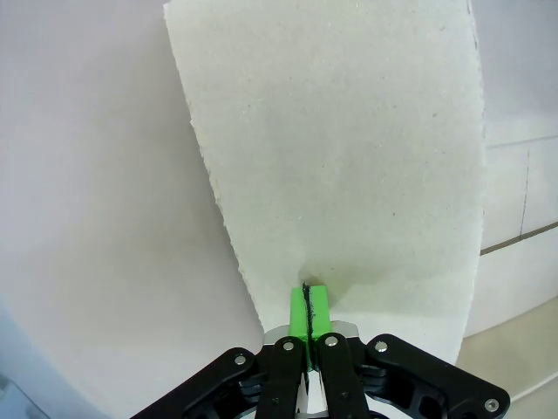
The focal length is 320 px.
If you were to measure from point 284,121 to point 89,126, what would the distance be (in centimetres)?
16.1

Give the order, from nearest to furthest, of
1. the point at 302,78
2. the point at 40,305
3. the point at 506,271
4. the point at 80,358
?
the point at 302,78, the point at 506,271, the point at 40,305, the point at 80,358

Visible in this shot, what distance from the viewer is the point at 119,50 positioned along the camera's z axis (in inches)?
6.79

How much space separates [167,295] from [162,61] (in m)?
0.189

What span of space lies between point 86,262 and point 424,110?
0.919 ft

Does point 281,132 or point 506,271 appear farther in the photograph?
point 506,271

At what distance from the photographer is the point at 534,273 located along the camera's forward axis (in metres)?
0.250

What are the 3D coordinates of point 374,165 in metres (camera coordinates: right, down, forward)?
(0.037, -0.018, 0.115)

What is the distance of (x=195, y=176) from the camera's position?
0.696ft

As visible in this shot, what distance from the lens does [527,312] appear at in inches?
10.89

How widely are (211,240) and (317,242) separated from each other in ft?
0.384

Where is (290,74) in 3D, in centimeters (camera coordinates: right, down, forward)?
(0.5, -5.0, 10.8)

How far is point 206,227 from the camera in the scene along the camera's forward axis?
0.753 feet

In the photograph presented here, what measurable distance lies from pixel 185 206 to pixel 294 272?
10.9 cm

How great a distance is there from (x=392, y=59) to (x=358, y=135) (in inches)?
1.22

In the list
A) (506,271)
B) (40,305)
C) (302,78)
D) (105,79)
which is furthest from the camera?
(40,305)

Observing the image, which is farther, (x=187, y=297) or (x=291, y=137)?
(x=187, y=297)

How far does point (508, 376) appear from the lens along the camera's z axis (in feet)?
0.743

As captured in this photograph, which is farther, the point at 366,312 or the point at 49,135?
the point at 49,135

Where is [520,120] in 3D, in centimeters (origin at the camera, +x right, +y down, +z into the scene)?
(19.0, -7.2, 18.5)

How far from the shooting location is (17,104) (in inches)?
7.23

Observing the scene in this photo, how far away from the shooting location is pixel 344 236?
0.435 feet

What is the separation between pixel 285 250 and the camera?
0.146 m
